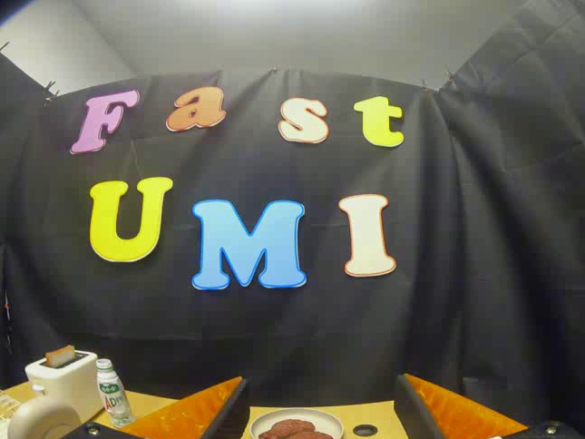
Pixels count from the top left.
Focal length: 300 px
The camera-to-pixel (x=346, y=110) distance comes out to 40.0 inches.
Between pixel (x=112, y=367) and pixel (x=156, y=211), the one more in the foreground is pixel (x=112, y=367).
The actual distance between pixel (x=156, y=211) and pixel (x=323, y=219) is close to 20.2 inches.
